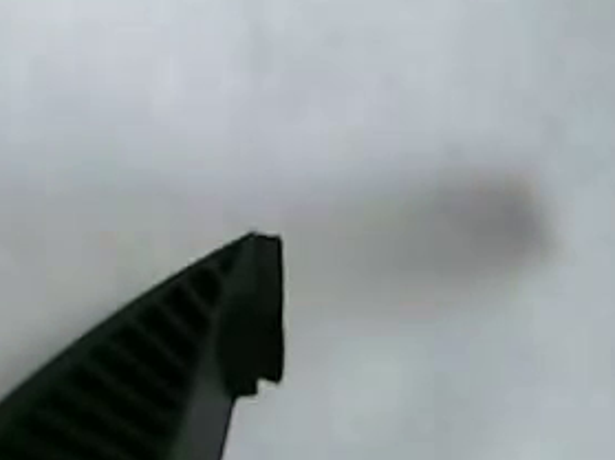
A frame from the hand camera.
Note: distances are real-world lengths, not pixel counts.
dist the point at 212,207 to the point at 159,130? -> 15 millimetres
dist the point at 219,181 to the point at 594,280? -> 60 millimetres
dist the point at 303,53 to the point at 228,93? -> 13 millimetres
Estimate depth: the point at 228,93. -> 156 millimetres
